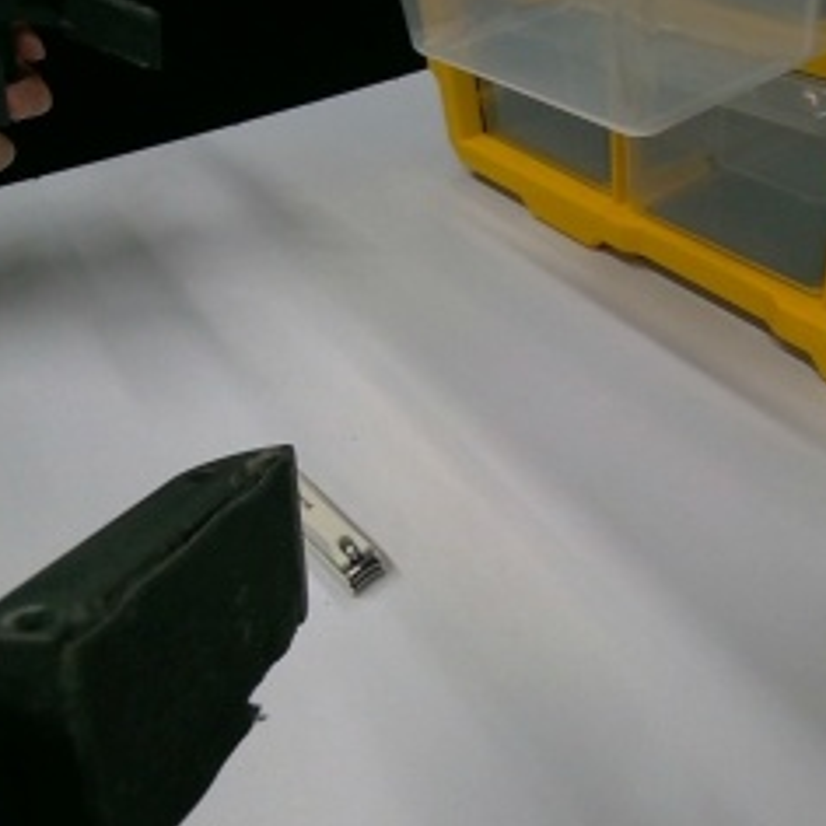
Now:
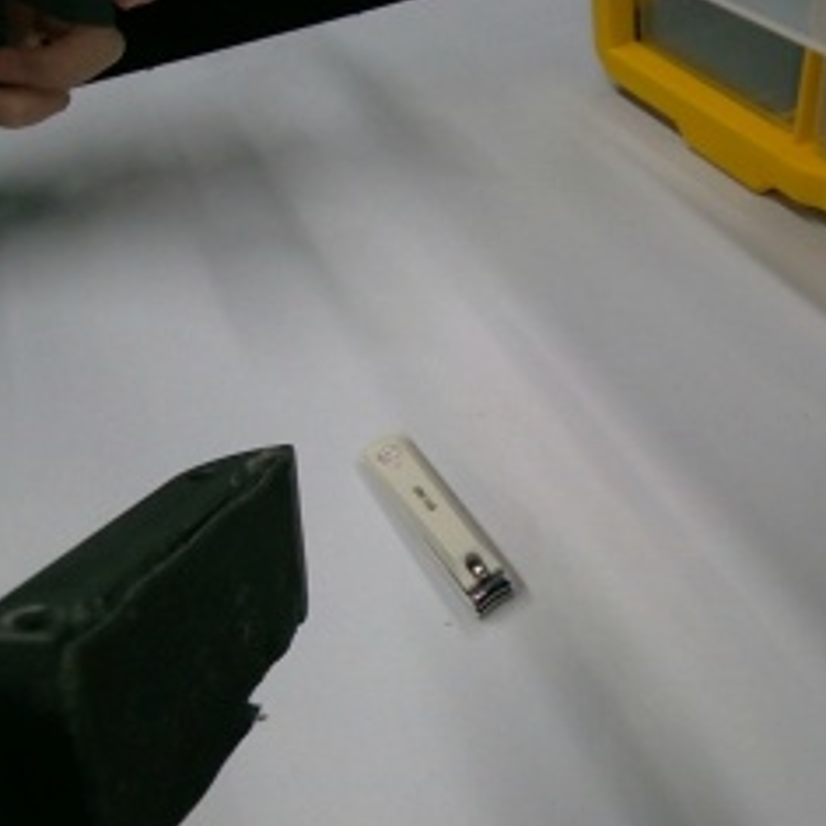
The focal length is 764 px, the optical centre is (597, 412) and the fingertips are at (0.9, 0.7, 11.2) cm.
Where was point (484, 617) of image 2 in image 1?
[359, 593]
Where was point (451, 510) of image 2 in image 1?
[326, 507]
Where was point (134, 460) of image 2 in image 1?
[31, 507]
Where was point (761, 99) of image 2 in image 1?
[588, 172]
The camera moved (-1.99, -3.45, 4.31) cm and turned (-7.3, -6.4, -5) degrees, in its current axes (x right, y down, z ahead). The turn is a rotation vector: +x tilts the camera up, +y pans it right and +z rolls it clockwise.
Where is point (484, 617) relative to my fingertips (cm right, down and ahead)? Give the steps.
Same point in image 1: (359, 593)
Lens distortion: small
With the camera's turn undone = (359, 593) rotated by (7.3, 6.4, 5) degrees = (444, 472)
Parallax in y = 472 - 617 = -145 px
Pixels from centre = 472 - 412 = 60 px
Depth = (focal length × move down - pixels from centre × move ahead) / parallax = (764 × (-3.45) - 60 × 4.31) / (-145) = (-2635.8 - 258.6) / (-145) = -2894.4 / (-145) = 20.0 cm
Right of the camera = (x - centre x) × depth / focal length = (484 - 597) × 20.0 / 764 = -3.0 cm
Down from the camera = (y - centre y) × depth / focal length = (617 - 412) × 20.0 / 764 = 5.4 cm
Offset = (right, down, depth) - fingertips = (-3.0, 5.4, 20.0) - (0.9, 0.7, 11.2) = (-3.9, 4.7, 8.8) cm
Between the fingers? no
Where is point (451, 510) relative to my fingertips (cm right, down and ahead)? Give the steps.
Same point in image 1: (326, 507)
Lens distortion: small
With the camera's turn undone = (326, 507) rotated by (7.3, 6.4, 5) degrees = (417, 388)
Parallax in y = 388 - 510 = -122 px
Pixels from centre = 388 - 412 = -24 px
Depth = (focal length × move down - pixels from centre × move ahead) / parallax = (764 × (-3.45) - (-24) × 4.31) / (-122) = (-2635.8 - (-103.44)) / (-122) = -2532.36 / (-122) = 20.8 cm
Right of the camera = (x - centre x) × depth / focal length = (451 - 597) × 20.8 / 764 = -4.0 cm
Down from the camera = (y - centre y) × depth / focal length = (510 - 412) × 20.8 / 764 = 2.7 cm
Offset = (right, down, depth) - fingertips = (-4.0, 2.7, 20.8) - (0.9, 0.7, 11.2) = (-4.9, 2.0, 9.6) cm
Between the fingers? no
